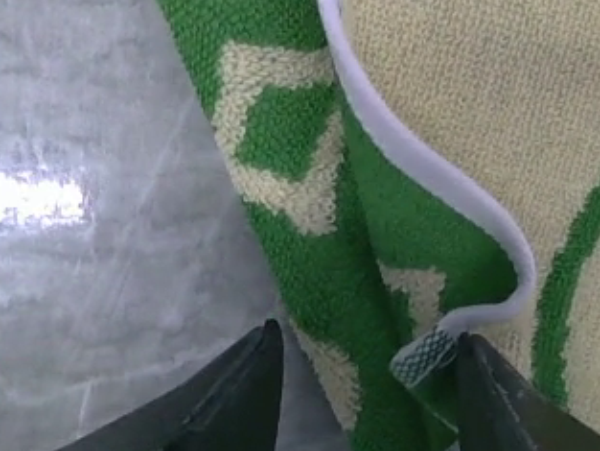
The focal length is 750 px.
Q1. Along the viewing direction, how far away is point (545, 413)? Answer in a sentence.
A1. The range from the camera to point (545, 413) is 96 mm.

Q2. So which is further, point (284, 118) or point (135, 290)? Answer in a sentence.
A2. Between point (284, 118) and point (135, 290), the object deeper in the scene is point (135, 290).

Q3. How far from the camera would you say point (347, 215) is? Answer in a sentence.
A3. From where the picture was taken, point (347, 215) is about 141 mm away.

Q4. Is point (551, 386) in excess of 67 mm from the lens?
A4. yes

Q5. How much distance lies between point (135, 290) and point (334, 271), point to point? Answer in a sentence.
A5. Measured point to point, point (135, 290) and point (334, 271) are 42 mm apart.

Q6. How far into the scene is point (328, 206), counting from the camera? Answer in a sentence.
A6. The camera is separated from point (328, 206) by 139 mm.

